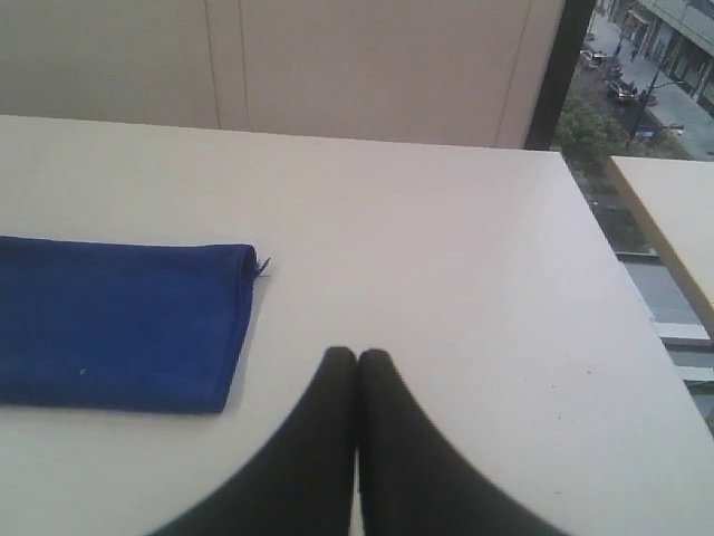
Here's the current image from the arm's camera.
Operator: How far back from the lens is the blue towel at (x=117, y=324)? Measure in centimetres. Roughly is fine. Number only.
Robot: 44
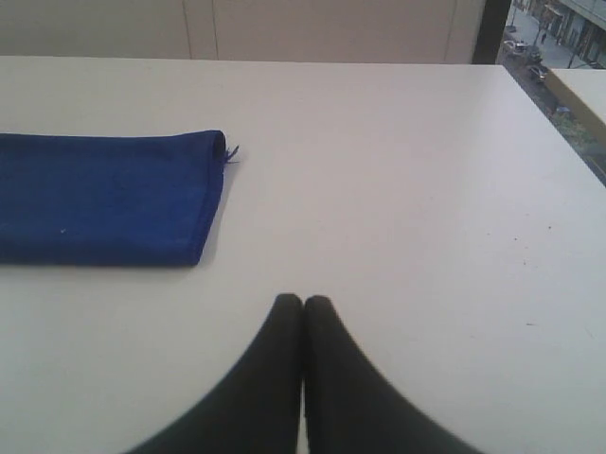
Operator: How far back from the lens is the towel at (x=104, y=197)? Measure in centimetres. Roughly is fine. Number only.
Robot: 40
